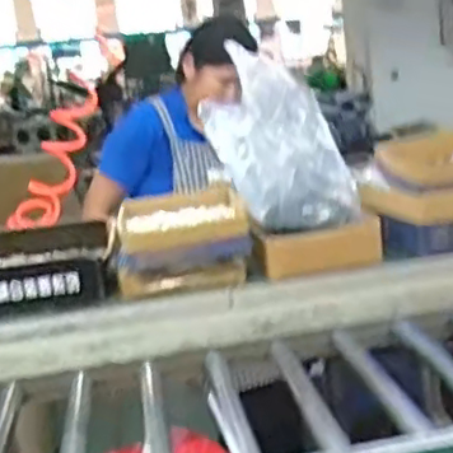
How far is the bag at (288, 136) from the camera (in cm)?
92.5
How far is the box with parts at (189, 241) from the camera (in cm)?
92.6
